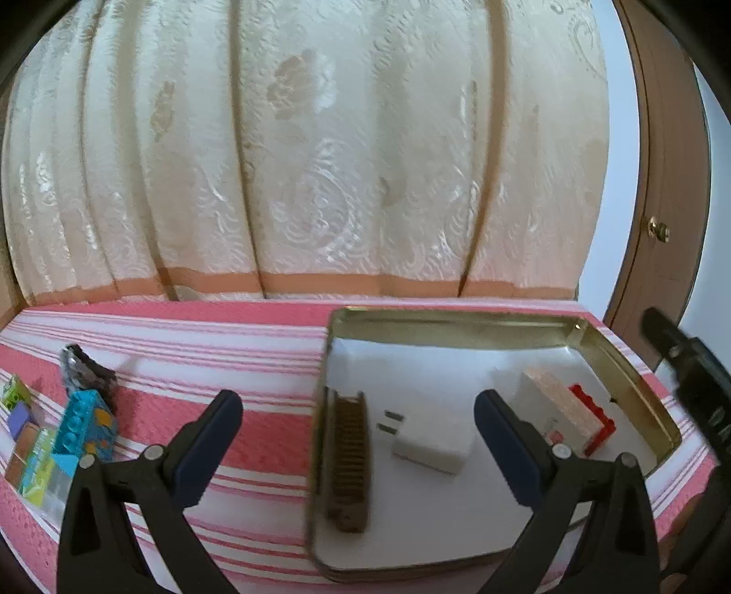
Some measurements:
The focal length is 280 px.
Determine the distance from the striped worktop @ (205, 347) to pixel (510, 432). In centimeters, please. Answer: Estimated: 27.8 centimetres.
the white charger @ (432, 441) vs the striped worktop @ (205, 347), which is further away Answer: The striped worktop is further away.
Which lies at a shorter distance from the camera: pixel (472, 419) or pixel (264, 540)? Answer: Pixel (264, 540) is closer.
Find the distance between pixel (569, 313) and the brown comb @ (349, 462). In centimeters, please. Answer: Just about 42.7 centimetres.
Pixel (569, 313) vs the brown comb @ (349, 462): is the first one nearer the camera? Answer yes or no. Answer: no
